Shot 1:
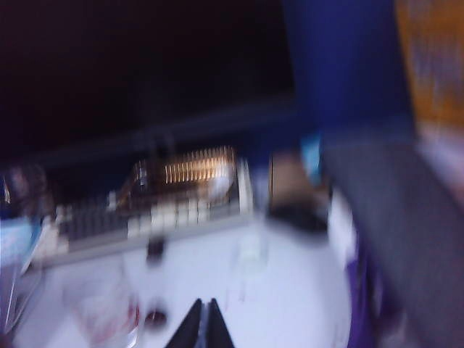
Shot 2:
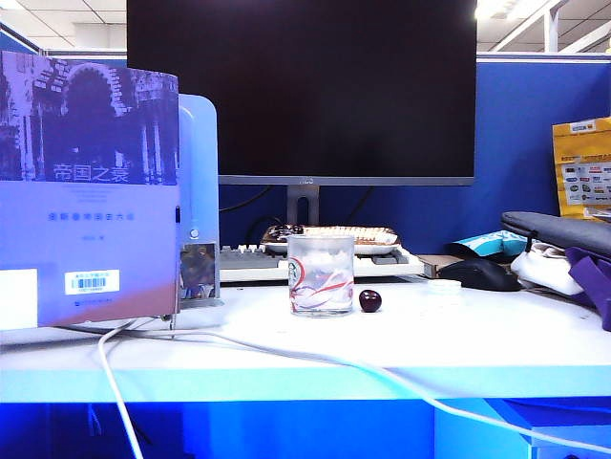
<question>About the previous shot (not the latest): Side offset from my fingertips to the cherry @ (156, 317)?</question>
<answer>Left by 0.105 metres</answer>
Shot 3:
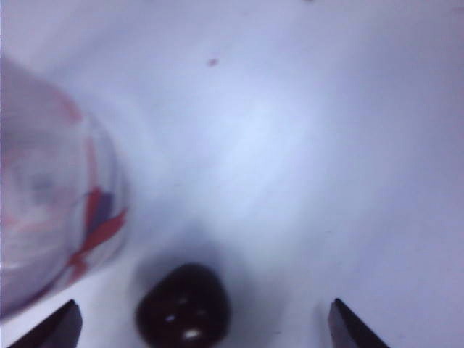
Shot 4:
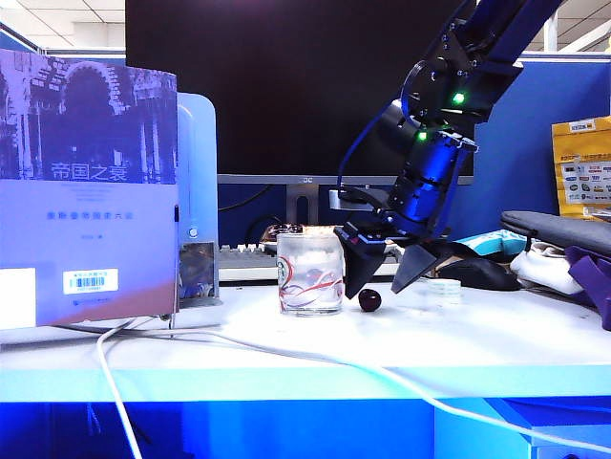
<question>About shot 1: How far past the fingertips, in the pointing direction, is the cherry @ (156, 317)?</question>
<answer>0.218 metres</answer>
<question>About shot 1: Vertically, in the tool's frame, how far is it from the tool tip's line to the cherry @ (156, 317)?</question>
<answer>Down by 0.322 metres</answer>
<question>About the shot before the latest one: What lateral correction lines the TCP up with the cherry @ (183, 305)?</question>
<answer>Left by 0.007 metres</answer>
